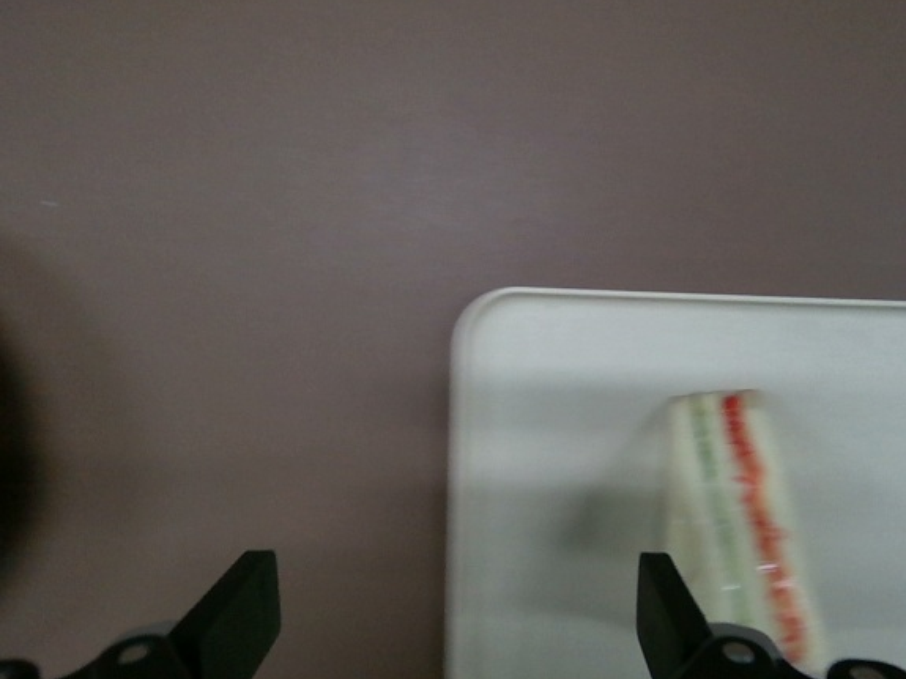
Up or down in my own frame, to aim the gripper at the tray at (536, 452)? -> down
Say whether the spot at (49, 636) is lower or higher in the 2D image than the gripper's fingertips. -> lower
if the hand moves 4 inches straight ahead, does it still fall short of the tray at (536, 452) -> yes
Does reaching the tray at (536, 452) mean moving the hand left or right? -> right
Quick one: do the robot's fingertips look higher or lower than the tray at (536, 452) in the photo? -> lower
